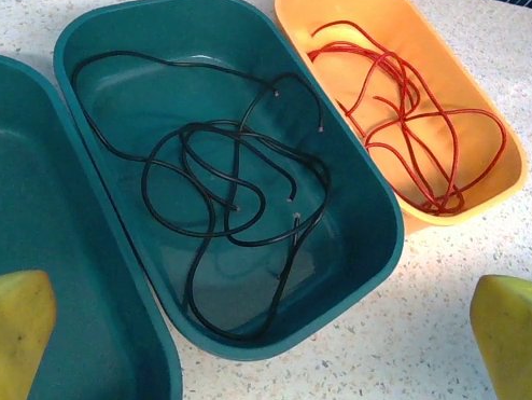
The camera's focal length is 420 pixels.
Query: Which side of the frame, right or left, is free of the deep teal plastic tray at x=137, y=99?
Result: right
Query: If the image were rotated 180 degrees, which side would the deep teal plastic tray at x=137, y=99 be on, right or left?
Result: right
